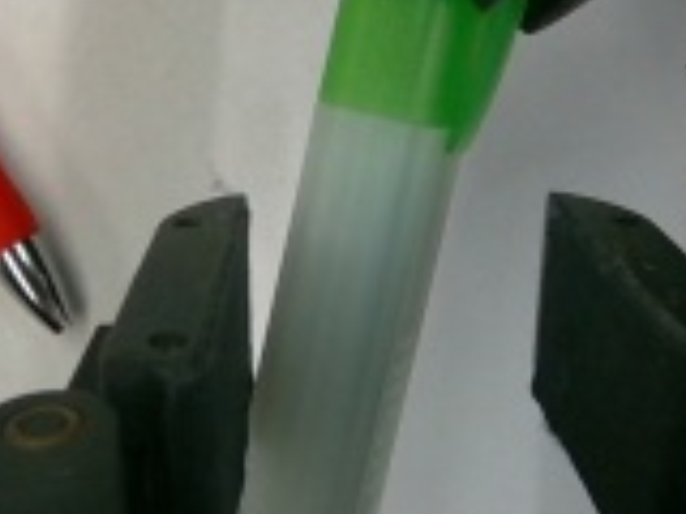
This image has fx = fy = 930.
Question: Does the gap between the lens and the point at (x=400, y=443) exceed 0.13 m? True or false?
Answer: True.

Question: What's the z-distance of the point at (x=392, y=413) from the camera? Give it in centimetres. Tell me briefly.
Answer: The point at (x=392, y=413) is at a depth of 10.7 cm.

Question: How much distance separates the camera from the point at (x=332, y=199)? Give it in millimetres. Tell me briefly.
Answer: The estimated depth of the point at (x=332, y=199) from the camera is 98 mm.

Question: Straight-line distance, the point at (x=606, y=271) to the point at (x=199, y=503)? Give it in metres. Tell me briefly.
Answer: The point at (x=606, y=271) and the point at (x=199, y=503) are 0.042 m apart.

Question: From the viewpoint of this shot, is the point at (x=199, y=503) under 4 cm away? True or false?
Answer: False.

